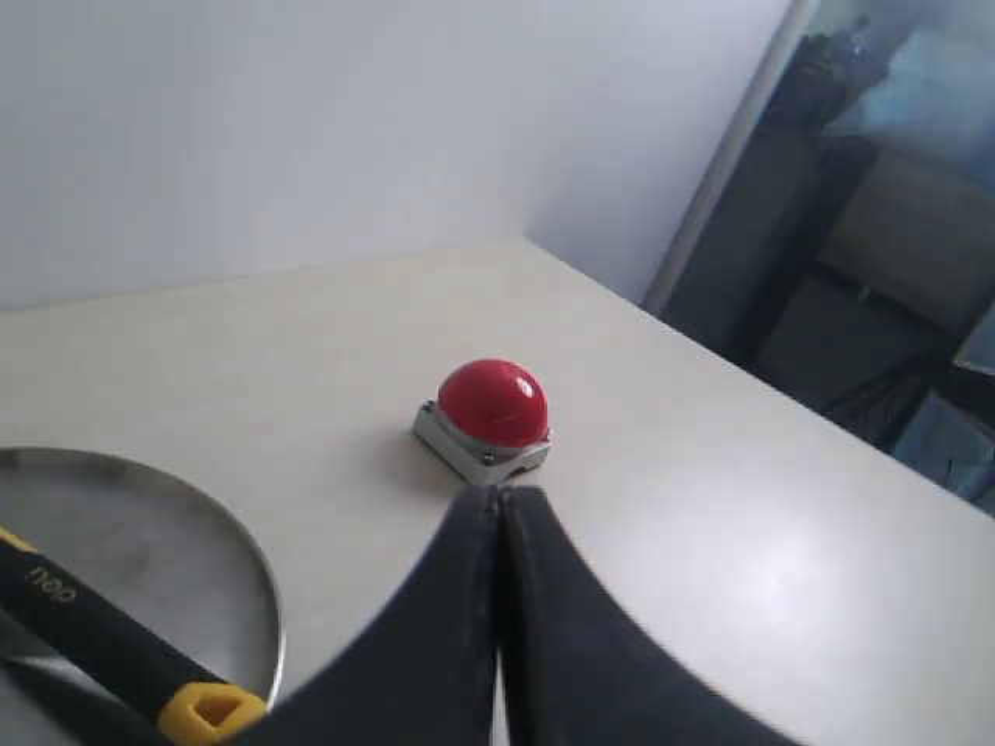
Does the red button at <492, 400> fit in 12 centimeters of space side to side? yes
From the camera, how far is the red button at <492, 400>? 57.8 centimeters
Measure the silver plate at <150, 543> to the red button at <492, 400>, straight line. 24.8 centimeters
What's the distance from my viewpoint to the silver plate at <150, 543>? 44.1 centimeters
